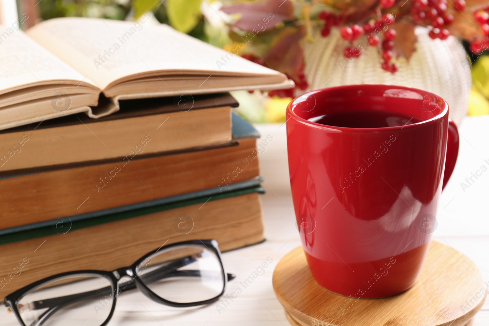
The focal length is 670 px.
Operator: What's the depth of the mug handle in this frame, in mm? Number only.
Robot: 369
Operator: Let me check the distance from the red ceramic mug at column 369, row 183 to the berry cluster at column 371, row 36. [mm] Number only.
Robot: 151
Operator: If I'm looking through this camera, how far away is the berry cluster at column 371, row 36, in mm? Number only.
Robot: 444
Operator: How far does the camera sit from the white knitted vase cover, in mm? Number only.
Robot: 480
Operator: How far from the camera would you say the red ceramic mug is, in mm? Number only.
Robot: 327
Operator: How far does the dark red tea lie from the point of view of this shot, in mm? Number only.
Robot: 365
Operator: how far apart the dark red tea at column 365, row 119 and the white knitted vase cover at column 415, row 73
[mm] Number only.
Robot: 134
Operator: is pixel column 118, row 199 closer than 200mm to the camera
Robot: No
